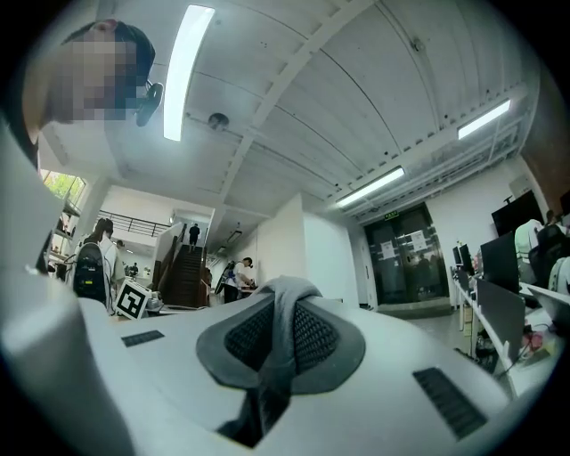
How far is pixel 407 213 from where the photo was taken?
2875mm

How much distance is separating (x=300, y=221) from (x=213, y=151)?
182.7cm

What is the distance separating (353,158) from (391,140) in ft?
2.153

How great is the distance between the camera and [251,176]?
2243 millimetres

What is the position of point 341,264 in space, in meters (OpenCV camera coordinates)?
(1.201, 0.759, 2.551)

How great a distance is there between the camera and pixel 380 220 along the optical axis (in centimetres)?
353.3

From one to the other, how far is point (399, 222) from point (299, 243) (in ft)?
10.095

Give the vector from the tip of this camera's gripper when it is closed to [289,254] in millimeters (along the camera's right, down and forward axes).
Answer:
(144, 462, 2369)

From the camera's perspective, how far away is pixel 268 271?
9.912ft

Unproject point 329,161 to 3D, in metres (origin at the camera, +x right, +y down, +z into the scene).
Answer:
(0.756, -1.041, 1.953)

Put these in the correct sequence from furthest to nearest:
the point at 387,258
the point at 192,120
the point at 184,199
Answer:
1. the point at 387,258
2. the point at 184,199
3. the point at 192,120

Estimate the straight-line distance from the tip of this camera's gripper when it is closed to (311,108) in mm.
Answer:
1804

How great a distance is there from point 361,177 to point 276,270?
8.231ft

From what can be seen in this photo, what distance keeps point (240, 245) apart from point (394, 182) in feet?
17.385

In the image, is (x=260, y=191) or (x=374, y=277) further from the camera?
(x=374, y=277)

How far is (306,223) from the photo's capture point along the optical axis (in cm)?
238.0

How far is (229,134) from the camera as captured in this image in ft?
4.859

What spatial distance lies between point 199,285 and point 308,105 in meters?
5.274

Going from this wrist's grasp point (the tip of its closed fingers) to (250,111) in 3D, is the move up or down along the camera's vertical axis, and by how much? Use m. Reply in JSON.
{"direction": "up", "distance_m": 1.359}

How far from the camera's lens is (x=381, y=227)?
348.7cm

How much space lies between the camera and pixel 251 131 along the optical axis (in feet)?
4.121

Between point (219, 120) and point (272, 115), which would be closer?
point (219, 120)

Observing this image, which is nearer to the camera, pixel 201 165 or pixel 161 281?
pixel 201 165

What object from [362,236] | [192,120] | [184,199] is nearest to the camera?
[192,120]

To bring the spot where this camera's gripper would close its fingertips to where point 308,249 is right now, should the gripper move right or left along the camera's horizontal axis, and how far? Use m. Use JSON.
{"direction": "right", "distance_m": 0.438}

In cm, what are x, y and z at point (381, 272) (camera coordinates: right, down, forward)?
(283.3, 129.6, 322.3)

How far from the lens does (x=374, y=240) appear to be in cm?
360.5
